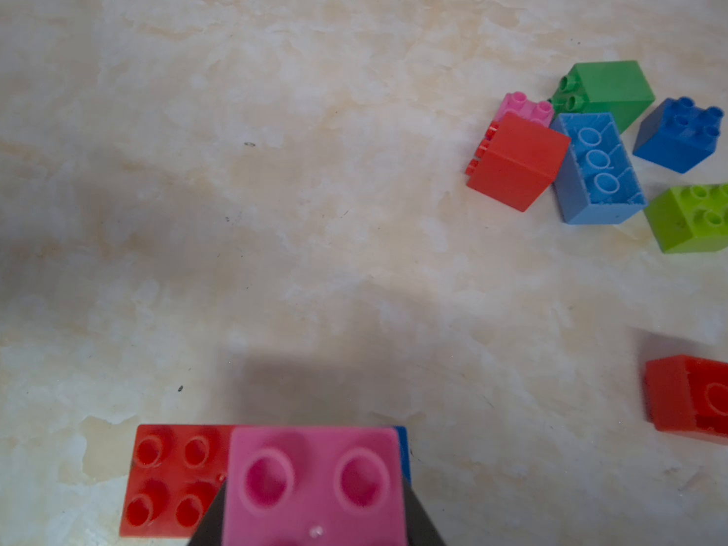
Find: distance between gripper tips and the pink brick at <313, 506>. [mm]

39

